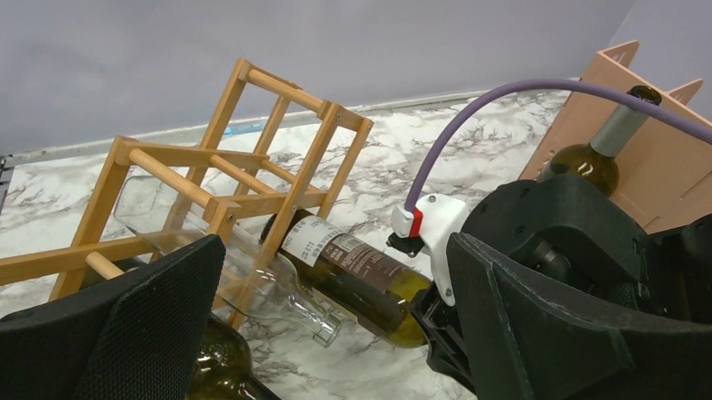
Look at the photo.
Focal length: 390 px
The side of the image the wine bottle at (223, 381) must move toward to reach the wooden wine rack at (90, 252) is the left.
Looking at the image, the wooden wine rack at (90, 252) is positioned relative to the wine bottle at (223, 381) in this vertical direction: up.
